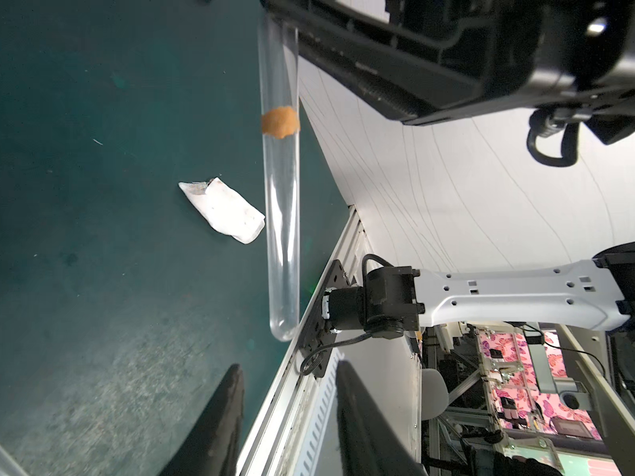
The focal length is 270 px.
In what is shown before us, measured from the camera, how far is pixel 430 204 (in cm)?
61.5

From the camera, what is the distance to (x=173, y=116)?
26.4 centimetres

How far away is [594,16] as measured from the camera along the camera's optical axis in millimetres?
90

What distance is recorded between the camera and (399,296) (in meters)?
0.37

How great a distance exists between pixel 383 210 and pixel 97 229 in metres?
0.57

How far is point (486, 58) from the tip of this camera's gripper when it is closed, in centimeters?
12.3

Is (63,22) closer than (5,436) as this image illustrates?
No

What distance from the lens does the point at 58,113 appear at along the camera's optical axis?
0.576 ft

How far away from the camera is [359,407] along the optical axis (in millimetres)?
75

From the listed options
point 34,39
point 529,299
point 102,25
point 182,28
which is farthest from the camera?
point 529,299

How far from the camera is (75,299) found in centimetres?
16.7

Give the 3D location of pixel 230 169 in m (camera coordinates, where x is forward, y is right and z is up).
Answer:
(0.322, -0.110, 0.081)

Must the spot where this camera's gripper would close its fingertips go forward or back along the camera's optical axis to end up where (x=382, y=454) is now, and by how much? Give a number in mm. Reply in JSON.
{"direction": "back", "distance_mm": 34}

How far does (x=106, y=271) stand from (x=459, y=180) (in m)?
0.60

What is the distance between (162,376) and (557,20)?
0.936ft

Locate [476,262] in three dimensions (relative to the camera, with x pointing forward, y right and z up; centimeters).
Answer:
(65.3, 35.7, -5.2)

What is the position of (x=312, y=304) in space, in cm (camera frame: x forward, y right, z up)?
(41.8, -1.1, -9.5)

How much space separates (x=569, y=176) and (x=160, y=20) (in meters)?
0.68

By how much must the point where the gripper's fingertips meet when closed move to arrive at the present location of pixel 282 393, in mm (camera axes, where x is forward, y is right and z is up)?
(227, -33, -127)

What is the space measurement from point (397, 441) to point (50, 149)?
0.832 ft

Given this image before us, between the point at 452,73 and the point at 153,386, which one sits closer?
the point at 452,73

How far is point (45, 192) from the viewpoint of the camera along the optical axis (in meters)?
0.16

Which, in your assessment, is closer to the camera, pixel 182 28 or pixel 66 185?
pixel 66 185

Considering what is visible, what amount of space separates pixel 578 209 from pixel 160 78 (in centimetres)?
70.8

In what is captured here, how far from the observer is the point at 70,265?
0.17 meters

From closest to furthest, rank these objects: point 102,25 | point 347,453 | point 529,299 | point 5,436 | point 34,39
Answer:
point 347,453, point 5,436, point 34,39, point 102,25, point 529,299

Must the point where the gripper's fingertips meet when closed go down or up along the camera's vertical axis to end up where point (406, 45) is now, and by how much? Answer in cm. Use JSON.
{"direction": "up", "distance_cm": 11.0}
